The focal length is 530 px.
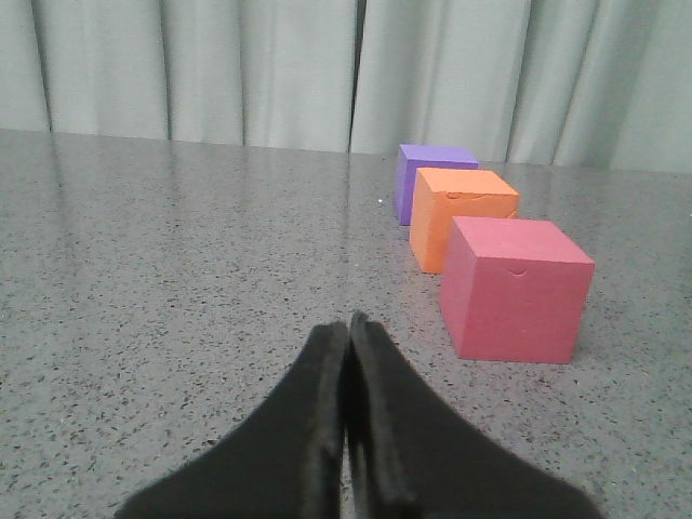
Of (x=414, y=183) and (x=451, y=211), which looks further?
(x=414, y=183)

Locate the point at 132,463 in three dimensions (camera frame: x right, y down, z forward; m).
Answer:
(-0.082, 0.086, 0.206)

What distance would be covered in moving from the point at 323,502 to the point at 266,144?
26.74 inches

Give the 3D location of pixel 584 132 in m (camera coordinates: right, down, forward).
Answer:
(0.303, -0.134, 0.685)

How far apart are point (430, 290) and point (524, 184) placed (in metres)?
0.316

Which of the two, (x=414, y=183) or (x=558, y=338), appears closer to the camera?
(x=558, y=338)

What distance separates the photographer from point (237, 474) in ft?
0.196

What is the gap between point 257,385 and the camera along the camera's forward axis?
0.832 ft

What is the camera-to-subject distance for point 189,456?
8.31 inches

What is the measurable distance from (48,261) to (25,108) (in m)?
0.417

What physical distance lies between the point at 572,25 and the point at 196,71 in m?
0.452

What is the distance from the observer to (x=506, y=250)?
27.1 cm

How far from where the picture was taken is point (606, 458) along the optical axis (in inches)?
8.90

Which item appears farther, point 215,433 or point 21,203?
point 21,203

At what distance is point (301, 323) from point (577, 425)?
0.150 metres

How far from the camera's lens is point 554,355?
0.284 meters

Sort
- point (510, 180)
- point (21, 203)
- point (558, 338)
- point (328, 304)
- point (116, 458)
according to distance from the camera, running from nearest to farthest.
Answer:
point (116, 458), point (558, 338), point (328, 304), point (21, 203), point (510, 180)

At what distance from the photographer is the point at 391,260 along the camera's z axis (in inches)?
15.65

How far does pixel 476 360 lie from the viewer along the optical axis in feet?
0.935

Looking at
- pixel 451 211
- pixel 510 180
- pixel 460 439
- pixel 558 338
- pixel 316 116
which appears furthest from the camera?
pixel 316 116

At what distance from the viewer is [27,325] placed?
0.287 metres

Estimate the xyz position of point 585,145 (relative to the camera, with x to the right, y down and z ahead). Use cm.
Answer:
(30.8, -12.0, 69.4)

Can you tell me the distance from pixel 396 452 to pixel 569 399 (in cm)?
22.8
